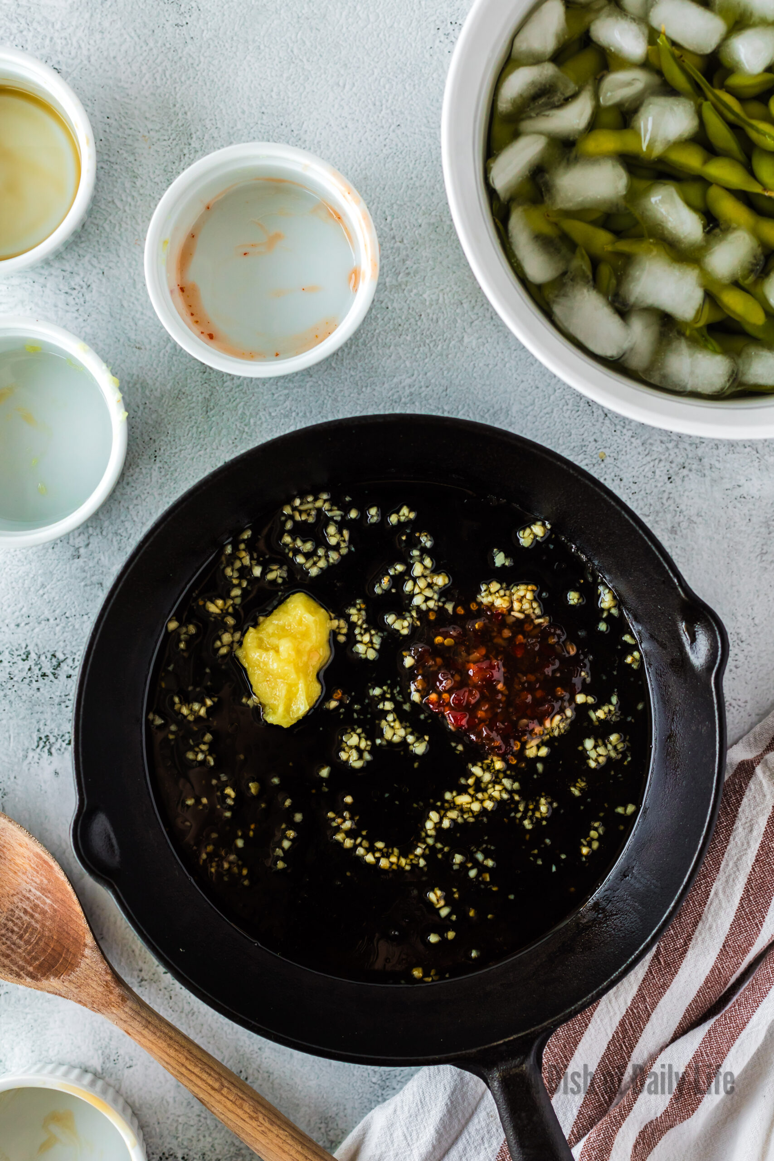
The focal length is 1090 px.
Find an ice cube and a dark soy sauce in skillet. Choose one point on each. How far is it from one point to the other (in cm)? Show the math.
Ice cube: pixel (692, 368), depth ≈ 37.2 cm
Dark soy sauce in skillet: pixel (385, 803), depth ≈ 45.1 cm
Difference across the image ≈ 19.5 cm
Depth difference = 45.1 - 37.2 = 7.9 cm
Distance = √(difference across the image² + depth difference²) = √(19.5² + 7.9²) = 21.0 cm
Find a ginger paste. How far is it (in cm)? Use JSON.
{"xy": [288, 658], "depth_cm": 43.6}
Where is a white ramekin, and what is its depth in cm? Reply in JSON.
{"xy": [219, 181], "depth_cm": 42.1}
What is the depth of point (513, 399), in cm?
45.0
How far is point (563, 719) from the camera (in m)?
0.447
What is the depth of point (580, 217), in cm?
36.3
